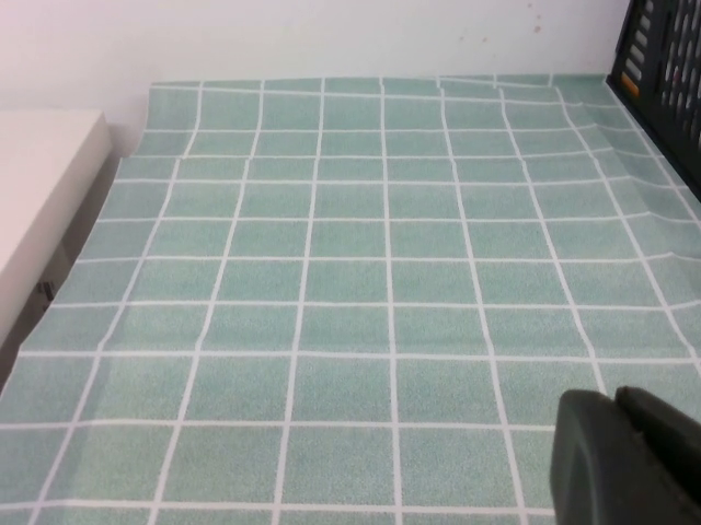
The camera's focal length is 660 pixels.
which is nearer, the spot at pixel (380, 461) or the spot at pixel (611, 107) spot at pixel (380, 461)
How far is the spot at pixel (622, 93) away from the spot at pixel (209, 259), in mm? 346
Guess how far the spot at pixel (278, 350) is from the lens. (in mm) 313
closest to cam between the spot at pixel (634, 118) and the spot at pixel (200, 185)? spot at pixel (200, 185)
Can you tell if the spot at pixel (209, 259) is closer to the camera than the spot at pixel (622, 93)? Yep
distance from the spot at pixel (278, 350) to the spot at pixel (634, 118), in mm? 335
